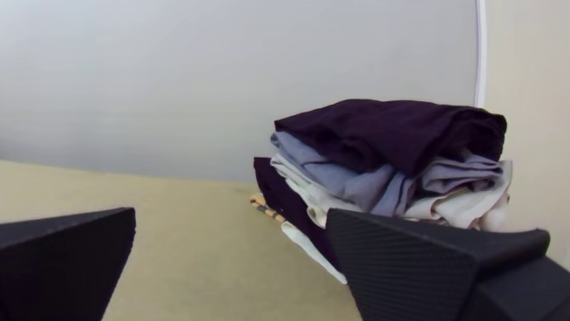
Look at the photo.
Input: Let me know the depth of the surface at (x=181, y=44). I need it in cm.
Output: approx. 57.1 cm
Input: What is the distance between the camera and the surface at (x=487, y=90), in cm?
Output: approx. 62.8 cm
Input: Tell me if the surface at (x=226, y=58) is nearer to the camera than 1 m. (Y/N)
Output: Y
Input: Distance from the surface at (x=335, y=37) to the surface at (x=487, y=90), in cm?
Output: approx. 42.9 cm
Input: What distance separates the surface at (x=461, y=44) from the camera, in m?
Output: approx. 0.610 m
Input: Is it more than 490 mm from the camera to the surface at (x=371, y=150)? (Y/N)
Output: N
